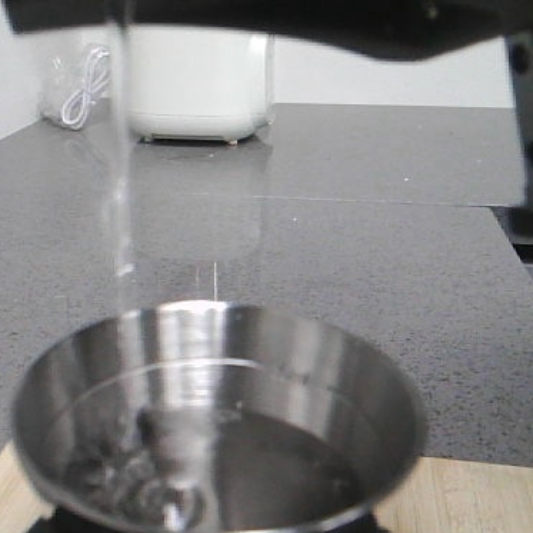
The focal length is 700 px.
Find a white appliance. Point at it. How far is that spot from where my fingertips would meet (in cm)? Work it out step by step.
Where the fingertips would meet: pixel (205, 514), depth ~ 11.6 cm
White appliance: pixel (199, 82), depth ~ 92.3 cm
Forward = object depth - fingertip depth = 92.3 - 11.6 = 80.7 cm
Right of the fingertips ~ -1.1 cm
Down from the fingertips ~ -33.7 cm
Distance = sqrt(forward**2 + right**2 + down**2) = sqrt(80.7**2 + (-1.1)**2 + (-33.7)**2) = 87.5 cm
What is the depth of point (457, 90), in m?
1.210
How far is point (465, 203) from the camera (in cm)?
73.4
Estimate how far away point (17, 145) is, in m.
0.972
